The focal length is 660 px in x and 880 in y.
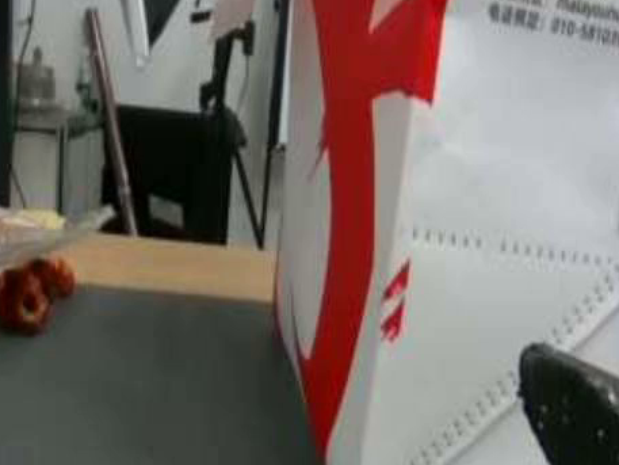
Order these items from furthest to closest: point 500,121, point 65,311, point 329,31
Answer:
point 65,311, point 329,31, point 500,121

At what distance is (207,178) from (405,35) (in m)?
2.227

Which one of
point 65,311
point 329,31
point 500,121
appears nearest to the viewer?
point 500,121

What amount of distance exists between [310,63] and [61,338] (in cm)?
22.7

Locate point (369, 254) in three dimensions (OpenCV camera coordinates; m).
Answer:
(0.022, 0.007, 0.269)

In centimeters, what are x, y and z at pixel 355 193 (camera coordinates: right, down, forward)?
(1.8, -1.2, 28.8)

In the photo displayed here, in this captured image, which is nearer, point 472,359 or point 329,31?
point 472,359

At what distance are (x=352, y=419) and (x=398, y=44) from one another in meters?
0.110

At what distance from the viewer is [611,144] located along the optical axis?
25.9 cm

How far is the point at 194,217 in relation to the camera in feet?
8.200

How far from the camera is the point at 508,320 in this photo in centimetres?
26.0

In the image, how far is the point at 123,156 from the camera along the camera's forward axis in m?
2.635

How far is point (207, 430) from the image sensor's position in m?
0.354

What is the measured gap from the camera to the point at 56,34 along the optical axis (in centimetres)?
259.9

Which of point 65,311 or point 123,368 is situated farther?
point 65,311

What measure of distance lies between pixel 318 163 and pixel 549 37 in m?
0.119

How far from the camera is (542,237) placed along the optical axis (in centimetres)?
25.9

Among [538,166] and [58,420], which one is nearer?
[538,166]

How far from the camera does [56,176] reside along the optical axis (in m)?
1.830

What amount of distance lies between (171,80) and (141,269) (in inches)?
87.34

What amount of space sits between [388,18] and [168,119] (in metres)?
2.451

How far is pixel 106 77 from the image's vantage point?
250.2 centimetres

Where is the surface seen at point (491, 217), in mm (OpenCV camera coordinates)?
(63, -3, 255)
